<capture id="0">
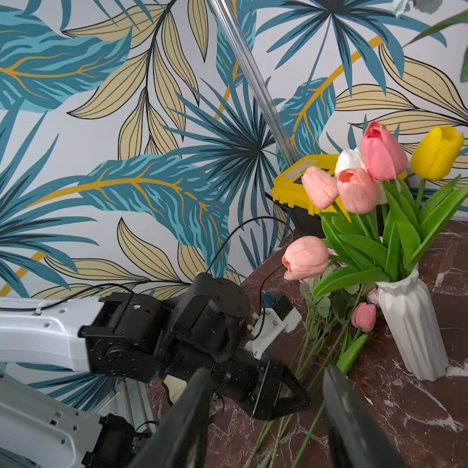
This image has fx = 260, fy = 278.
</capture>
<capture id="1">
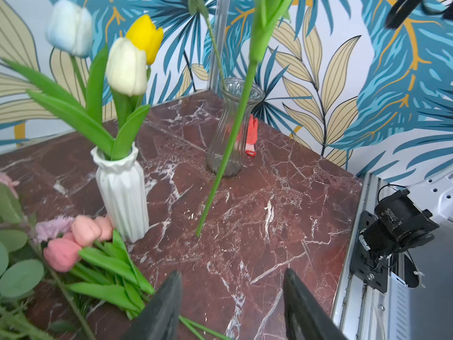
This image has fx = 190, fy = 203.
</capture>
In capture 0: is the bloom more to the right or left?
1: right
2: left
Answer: 1: right
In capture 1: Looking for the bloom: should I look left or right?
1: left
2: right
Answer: 1: left
